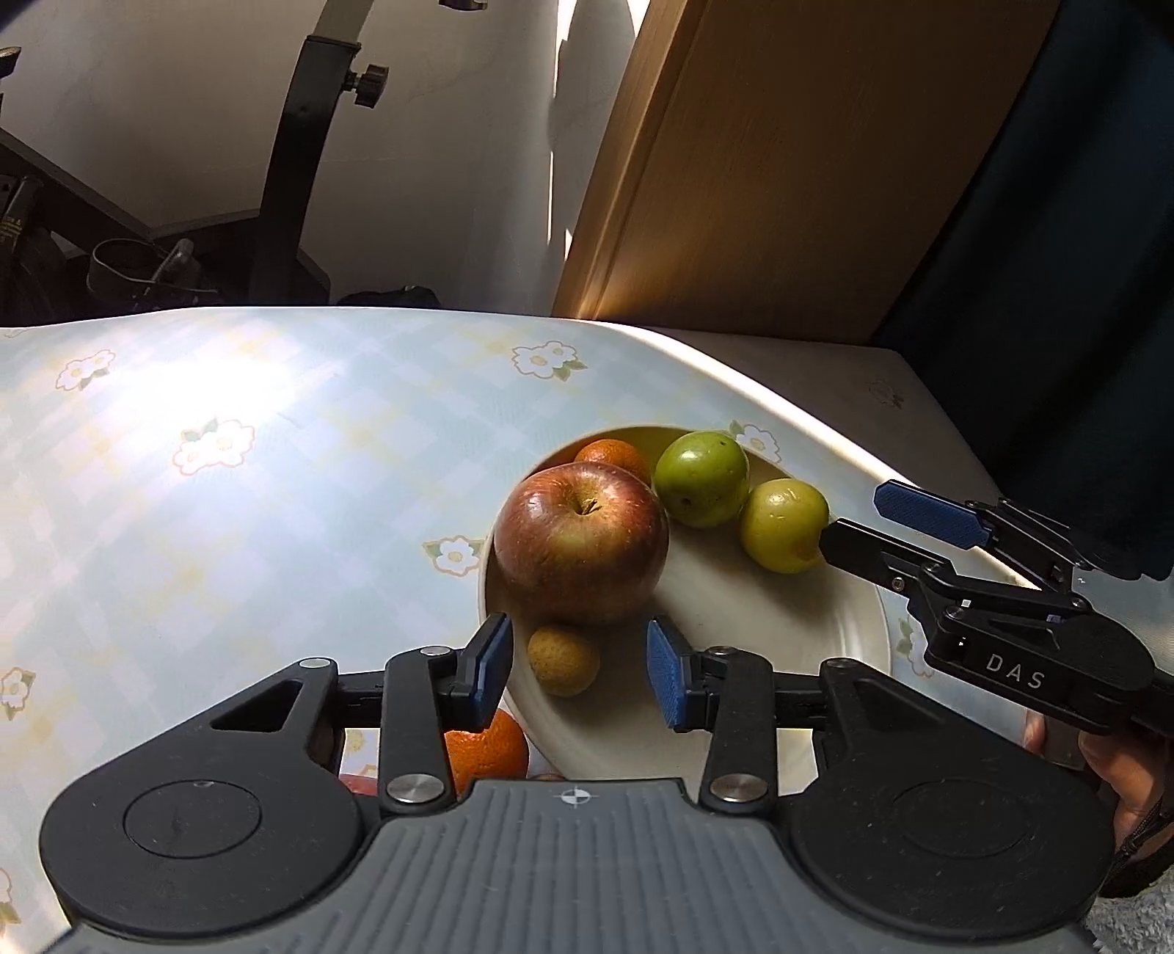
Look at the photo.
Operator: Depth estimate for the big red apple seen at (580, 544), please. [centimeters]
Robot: 18.4
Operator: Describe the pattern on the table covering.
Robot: It has white flowers with green leaves over a pale blue and yellow checked background.
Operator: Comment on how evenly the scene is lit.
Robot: The lighting is uneven, with a bright glare on the left of the table and deep shadows in the background.
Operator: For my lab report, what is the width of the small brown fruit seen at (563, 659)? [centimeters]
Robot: 2.5
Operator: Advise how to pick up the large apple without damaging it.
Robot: Open the jaws wide, grip it around its sides and squeeze gently so the skin doesn't bruise.
